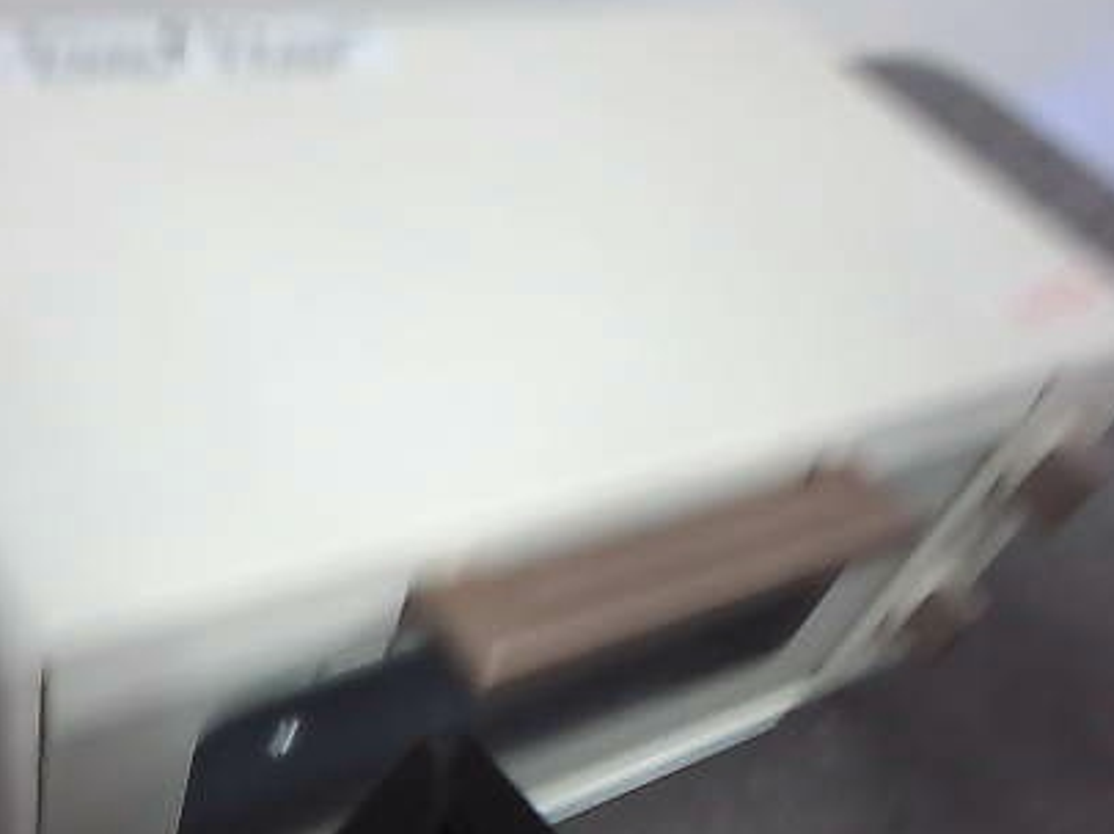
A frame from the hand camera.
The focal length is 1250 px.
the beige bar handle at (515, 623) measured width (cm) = 2.3
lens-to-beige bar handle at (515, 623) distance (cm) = 24.7
